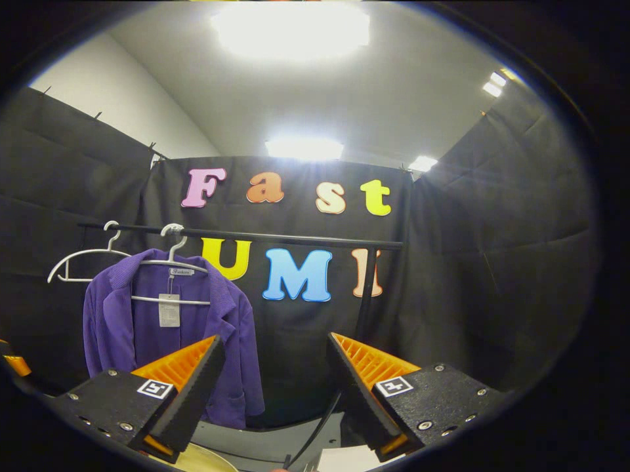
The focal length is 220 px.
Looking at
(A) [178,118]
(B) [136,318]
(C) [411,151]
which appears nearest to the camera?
(B) [136,318]

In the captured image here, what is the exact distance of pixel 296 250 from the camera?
1.122 metres

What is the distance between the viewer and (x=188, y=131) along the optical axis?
6.758 ft

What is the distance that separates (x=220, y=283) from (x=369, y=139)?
10.172ft

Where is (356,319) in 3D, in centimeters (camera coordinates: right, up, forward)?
(24.2, -50.3, 104.3)

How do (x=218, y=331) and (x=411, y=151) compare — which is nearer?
(x=218, y=331)

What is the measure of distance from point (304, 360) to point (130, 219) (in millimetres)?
1442

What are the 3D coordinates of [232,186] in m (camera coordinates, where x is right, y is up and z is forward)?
(-0.498, 0.353, 1.195)

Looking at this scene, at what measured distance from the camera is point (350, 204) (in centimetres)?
124.1

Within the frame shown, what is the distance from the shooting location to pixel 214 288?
0.401 meters

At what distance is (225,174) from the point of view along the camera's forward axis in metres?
1.209

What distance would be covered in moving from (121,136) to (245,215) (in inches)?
46.94

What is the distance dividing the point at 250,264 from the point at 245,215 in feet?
1.068

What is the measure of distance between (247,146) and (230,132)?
477 millimetres

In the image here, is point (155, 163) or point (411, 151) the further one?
point (411, 151)

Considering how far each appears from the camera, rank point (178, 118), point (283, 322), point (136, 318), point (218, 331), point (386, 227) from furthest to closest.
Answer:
point (178, 118)
point (386, 227)
point (283, 322)
point (218, 331)
point (136, 318)

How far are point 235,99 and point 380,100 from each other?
172.1cm

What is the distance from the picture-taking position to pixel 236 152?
3178mm

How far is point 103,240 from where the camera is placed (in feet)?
2.695

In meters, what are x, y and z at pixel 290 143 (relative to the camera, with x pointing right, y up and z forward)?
(-0.322, 1.630, 2.957)

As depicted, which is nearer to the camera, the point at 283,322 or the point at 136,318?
the point at 136,318

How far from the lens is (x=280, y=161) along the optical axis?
128.2 centimetres

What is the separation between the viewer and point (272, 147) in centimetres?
294.0
